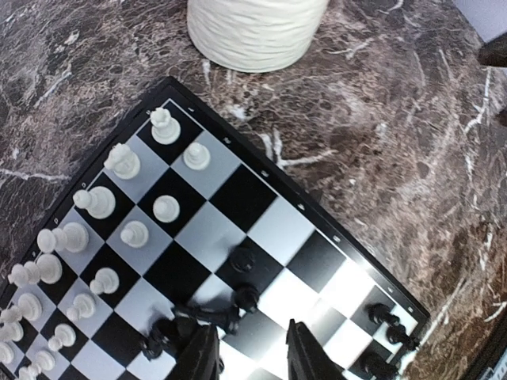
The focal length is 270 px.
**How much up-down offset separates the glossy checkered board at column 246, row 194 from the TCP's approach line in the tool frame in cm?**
1.7 centimeters up

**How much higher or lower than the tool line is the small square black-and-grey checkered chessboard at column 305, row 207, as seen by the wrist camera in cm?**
0.7 centimeters up

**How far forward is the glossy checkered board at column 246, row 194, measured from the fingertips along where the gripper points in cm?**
9.0 centimeters

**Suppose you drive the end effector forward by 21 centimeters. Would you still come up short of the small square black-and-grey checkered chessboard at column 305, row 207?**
no

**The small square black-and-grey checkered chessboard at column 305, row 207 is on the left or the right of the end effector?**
right

